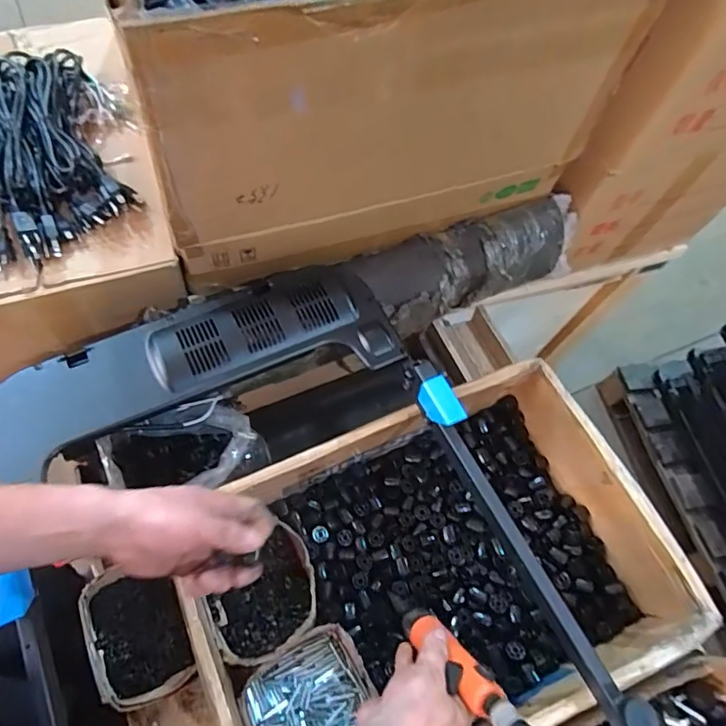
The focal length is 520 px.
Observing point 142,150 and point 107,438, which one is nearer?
point 107,438

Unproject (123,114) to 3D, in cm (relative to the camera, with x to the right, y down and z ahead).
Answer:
(-35.6, -36.6, 73.8)

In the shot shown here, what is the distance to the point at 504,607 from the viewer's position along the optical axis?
2.247ft

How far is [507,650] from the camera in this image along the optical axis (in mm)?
655

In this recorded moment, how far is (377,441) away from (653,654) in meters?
0.36

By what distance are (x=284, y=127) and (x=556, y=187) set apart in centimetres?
46.7

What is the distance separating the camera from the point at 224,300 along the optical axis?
24.92 inches

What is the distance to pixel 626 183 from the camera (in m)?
0.82

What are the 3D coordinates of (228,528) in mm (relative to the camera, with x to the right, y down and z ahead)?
(-122, 147, 452)

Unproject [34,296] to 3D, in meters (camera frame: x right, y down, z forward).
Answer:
(-0.406, -0.081, 0.596)

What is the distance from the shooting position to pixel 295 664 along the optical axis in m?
0.63

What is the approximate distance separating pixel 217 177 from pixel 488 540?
569 mm

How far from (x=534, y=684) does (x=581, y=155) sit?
673 millimetres

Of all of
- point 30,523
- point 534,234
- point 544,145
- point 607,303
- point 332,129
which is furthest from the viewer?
point 607,303

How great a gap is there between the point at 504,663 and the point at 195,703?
1.308 ft

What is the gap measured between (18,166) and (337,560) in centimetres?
66.7

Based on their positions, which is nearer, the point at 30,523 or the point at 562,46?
the point at 30,523

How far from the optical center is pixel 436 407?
1.933ft

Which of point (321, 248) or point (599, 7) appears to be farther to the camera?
point (321, 248)

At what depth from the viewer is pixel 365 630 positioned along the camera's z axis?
663 millimetres

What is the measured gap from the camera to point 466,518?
2.381ft

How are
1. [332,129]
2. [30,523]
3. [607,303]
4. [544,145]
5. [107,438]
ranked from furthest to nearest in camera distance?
[607,303], [544,145], [107,438], [332,129], [30,523]

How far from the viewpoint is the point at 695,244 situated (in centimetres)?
195.9
